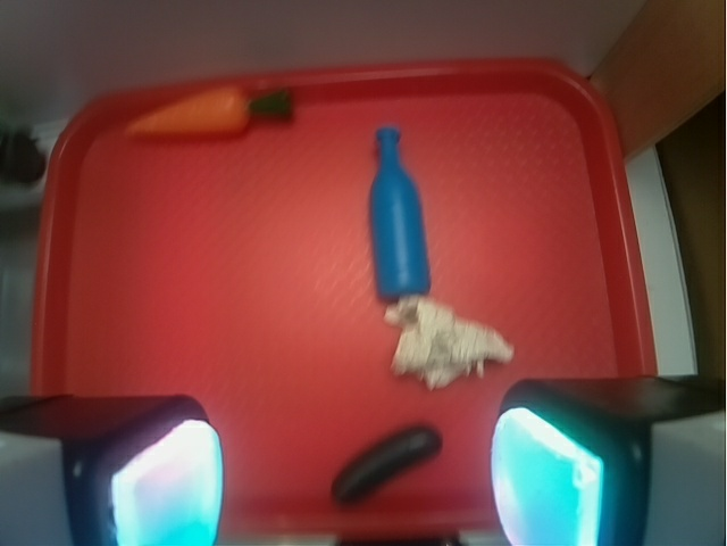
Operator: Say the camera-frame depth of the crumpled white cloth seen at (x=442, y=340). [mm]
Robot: It's 231 millimeters away.
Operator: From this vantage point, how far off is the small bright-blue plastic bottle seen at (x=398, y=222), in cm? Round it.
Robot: Estimated at 24 centimeters.
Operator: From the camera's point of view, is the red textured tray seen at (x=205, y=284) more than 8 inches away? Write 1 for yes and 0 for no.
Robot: 1
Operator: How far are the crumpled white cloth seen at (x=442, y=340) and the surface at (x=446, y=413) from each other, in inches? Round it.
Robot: About 2 inches.
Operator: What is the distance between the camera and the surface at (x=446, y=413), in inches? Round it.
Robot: Looks like 9 inches.
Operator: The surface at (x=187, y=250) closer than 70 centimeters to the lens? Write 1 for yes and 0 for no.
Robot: 1
